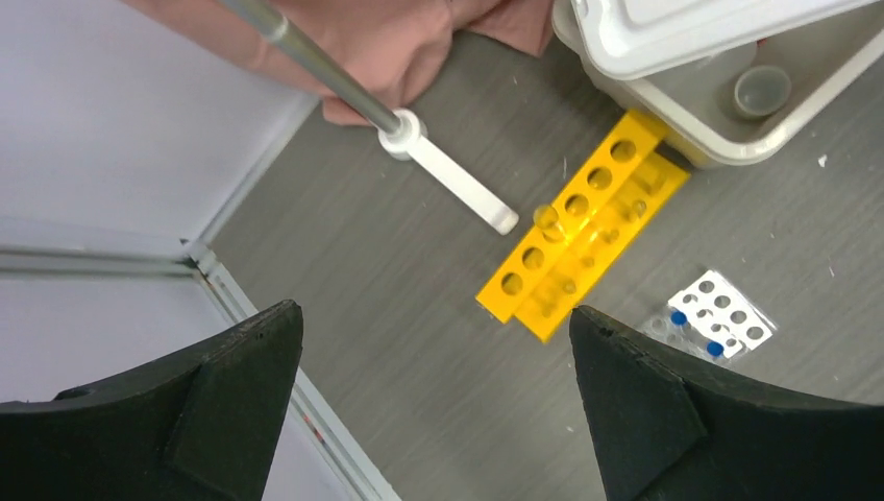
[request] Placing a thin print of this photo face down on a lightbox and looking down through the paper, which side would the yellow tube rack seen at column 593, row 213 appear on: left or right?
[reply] left
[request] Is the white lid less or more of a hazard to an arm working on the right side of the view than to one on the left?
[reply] more
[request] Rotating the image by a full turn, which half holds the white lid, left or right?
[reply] right
